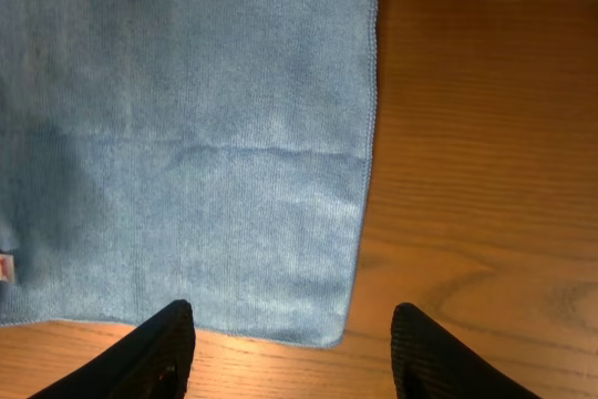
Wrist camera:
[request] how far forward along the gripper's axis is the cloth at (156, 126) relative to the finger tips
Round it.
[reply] 0.18 m
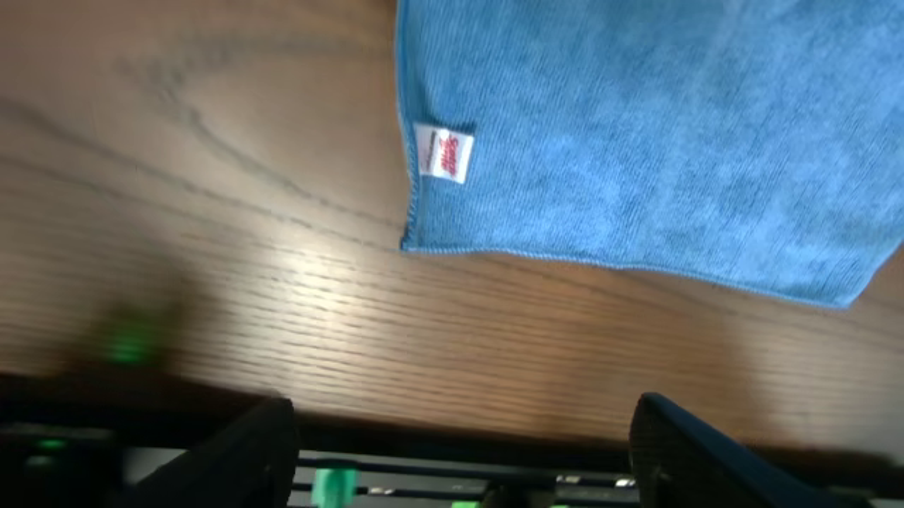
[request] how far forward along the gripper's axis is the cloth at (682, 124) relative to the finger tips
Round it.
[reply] 0.14 m
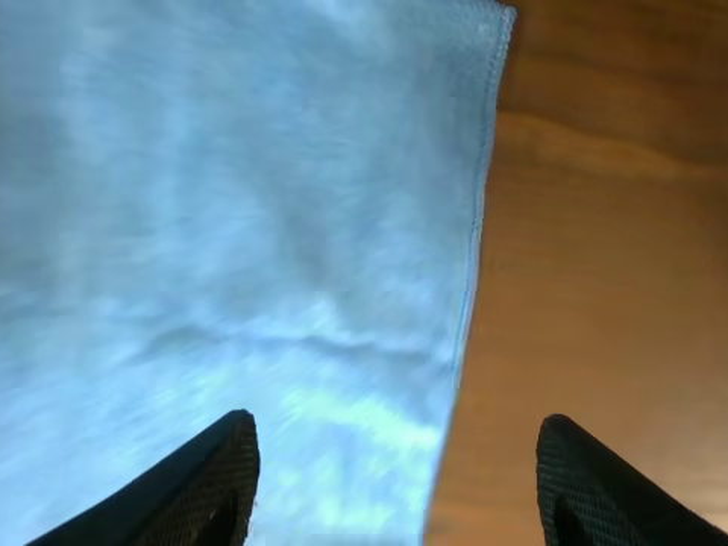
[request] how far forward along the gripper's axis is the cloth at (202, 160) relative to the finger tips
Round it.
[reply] 0.14 m
